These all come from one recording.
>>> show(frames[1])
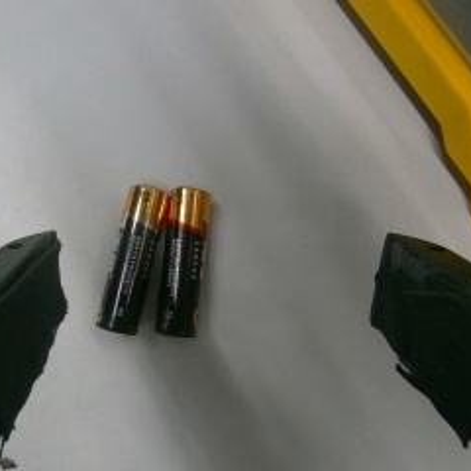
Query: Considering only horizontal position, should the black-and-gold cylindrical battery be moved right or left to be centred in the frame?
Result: Right
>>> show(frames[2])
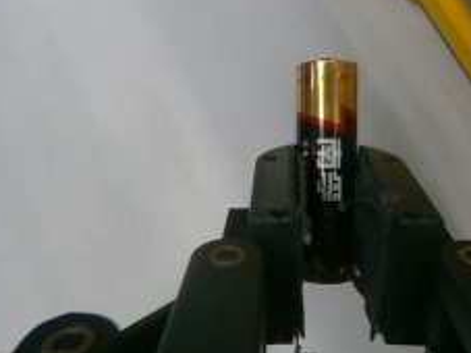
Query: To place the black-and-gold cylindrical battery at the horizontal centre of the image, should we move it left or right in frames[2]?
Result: Left
